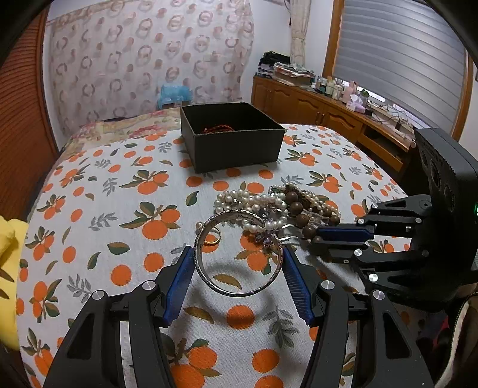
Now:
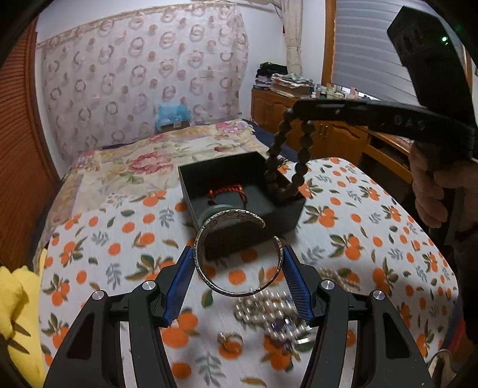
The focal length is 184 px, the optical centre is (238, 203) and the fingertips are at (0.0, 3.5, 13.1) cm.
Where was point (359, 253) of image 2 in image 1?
[337, 189]
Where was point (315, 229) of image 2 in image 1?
[295, 165]
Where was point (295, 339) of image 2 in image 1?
[274, 233]
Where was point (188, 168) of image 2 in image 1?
[191, 110]
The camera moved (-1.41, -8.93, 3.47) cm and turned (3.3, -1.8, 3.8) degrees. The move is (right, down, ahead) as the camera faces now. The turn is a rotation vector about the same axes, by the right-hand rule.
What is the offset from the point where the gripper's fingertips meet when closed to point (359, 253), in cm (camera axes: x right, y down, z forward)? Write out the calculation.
Match in image 1: (337, 189)
Lens distortion: too large to triangulate
Depth ≈ 21.3 cm
Right of the camera ≈ 17.1 cm
Down from the camera ≈ 7.2 cm
From the fingertips = (right, down, depth) − fingertips = (17.1, 7.2, 21.3) − (0.0, 3.5, 13.1) = (17.1, 3.7, 8.2) cm
Is that point where the fingertips would close? no
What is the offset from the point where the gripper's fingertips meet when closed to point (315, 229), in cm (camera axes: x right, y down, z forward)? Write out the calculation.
Match in image 1: (295, 165)
Lens distortion: too large to triangulate
Depth ≈ 24.6 cm
Right of the camera ≈ 10.9 cm
Down from the camera ≈ 3.8 cm
From the fingertips = (right, down, depth) − fingertips = (10.9, 3.8, 24.6) − (0.0, 3.5, 13.1) = (10.9, 0.3, 11.5) cm
Is that point where the fingertips would close? no
